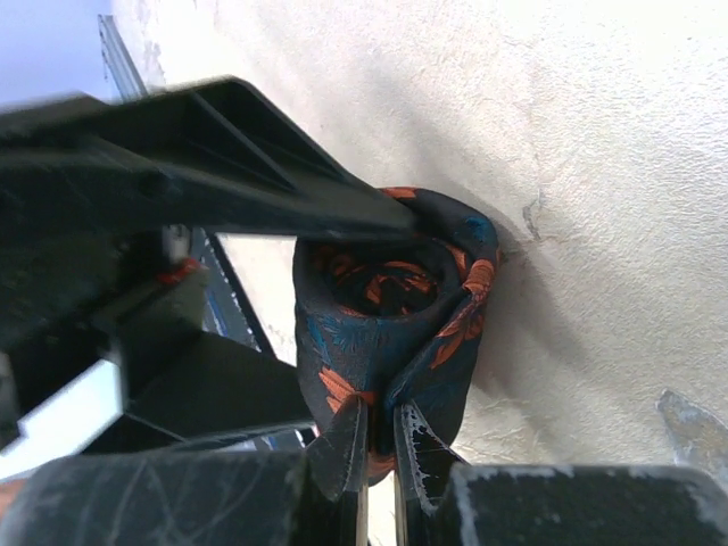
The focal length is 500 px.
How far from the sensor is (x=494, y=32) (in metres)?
0.15

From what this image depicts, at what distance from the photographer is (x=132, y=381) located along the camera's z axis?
19.3 centimetres

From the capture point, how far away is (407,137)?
0.20m

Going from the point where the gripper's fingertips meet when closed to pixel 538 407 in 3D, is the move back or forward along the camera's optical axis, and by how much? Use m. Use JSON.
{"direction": "forward", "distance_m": 0.021}

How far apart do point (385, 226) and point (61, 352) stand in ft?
0.39

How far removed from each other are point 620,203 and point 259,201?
3.77 inches

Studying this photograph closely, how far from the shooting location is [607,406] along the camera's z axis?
14.2cm

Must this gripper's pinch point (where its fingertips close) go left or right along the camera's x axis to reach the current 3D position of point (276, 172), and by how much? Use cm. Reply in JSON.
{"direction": "left", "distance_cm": 3.2}

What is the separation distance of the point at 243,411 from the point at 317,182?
0.10 meters

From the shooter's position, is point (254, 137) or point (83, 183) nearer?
point (83, 183)

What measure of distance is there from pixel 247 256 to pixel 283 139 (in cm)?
24.3

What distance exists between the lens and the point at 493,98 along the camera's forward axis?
155mm

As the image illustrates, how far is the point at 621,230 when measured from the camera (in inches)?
5.01

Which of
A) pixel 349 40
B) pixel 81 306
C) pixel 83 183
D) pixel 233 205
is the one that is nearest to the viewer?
pixel 83 183

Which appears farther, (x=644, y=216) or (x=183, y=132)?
(x=183, y=132)

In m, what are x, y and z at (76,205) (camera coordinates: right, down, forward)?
(-0.064, -0.015, 0.113)

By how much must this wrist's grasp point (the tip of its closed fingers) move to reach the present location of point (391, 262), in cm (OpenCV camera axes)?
(0.4, -4.2, 2.3)

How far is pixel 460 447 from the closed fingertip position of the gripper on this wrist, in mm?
82

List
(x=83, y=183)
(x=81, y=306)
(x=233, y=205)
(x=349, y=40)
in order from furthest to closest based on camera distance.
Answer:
(x=349, y=40)
(x=81, y=306)
(x=233, y=205)
(x=83, y=183)

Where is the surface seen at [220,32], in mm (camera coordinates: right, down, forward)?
(-99, -166, 347)

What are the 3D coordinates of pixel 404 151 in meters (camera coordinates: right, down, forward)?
(0.017, -0.049, 0.200)

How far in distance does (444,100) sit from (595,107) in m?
0.06

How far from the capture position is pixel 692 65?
0.10 m

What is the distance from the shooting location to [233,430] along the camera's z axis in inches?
7.69

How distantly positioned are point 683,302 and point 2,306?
0.17 metres

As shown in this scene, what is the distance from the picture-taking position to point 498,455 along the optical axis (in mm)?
189

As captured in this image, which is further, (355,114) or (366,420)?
(355,114)
